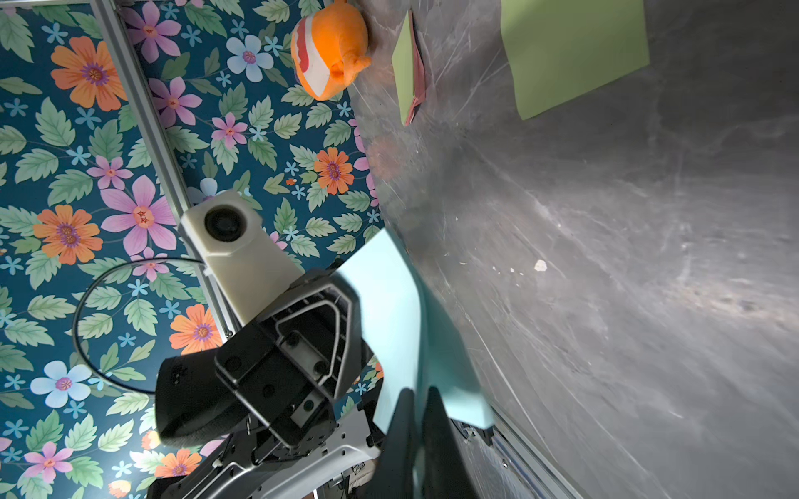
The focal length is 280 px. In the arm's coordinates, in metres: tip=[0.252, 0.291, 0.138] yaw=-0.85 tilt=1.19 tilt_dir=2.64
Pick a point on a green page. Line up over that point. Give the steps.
Green page: at (575, 44)
Going straight down, the gripper lands at: (669, 281)
Offset right in the picture ≈ -0.091 m
Offset up in the picture ≈ 0.071 m
Picture right, in the arm's axes = (cos(yaw), sin(yaw)) = (cos(-0.85), sin(-0.85)) = (0.660, -0.751)
Picture up, in the arm's axes = (-sin(yaw), cos(yaw)) = (0.751, 0.660)
Move = offset right · picture right + offset up · picture up = -0.091 · (0.660, -0.751) + 0.071 · (0.751, 0.660) = (-0.007, 0.115) m
Target = tip + move = (0.252, 0.291) + (-0.007, 0.115) = (0.245, 0.406) m
Distance to move = √((-0.007)² + 0.115²) = 0.115 m
Lined up to begin with (within 0.02 m)? 0.115 ≥ 0.02, so no
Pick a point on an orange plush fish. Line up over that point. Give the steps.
Orange plush fish: at (328, 35)
Going straight down, the gripper lands at: (669, 281)
Offset right in the picture ≈ -0.433 m
Offset up in the picture ≈ 0.021 m
Picture right, in the arm's axes = (cos(yaw), sin(yaw)) = (cos(-0.85), sin(-0.85)) = (0.660, -0.751)
Picture up, in the arm's axes = (-sin(yaw), cos(yaw)) = (0.751, 0.660)
Move = offset right · picture right + offset up · picture up = -0.433 · (0.660, -0.751) + 0.021 · (0.751, 0.660) = (-0.270, 0.339) m
Target = tip + move = (0.252, 0.291) + (-0.270, 0.339) = (-0.018, 0.630) m
Distance to move = √((-0.270)² + 0.339²) = 0.433 m
Lined up to begin with (within 0.02 m)? 0.433 ≥ 0.02, so no
